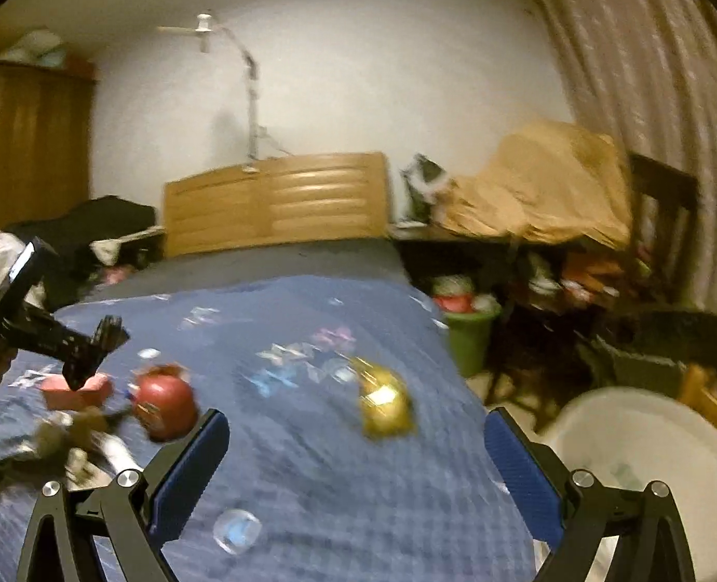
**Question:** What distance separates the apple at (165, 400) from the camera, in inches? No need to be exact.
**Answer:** About 11 inches.

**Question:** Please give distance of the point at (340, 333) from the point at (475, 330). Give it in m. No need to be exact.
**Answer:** About 0.87 meters.

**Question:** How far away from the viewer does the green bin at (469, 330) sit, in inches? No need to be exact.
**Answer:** About 48 inches.

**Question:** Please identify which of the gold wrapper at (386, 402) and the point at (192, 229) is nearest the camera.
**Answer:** The gold wrapper at (386, 402).

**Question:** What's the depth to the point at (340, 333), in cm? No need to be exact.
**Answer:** About 53 centimeters.

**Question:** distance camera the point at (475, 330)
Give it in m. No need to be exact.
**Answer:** About 1.22 meters.

